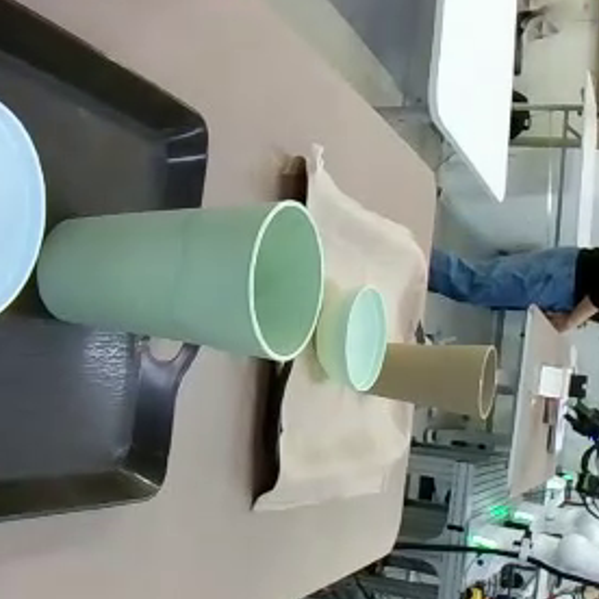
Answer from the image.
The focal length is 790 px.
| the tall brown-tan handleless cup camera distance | 90 centimeters |
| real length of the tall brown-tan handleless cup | 13 centimeters |
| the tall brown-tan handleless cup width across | 7 centimeters |
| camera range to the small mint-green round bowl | 84 centimeters |
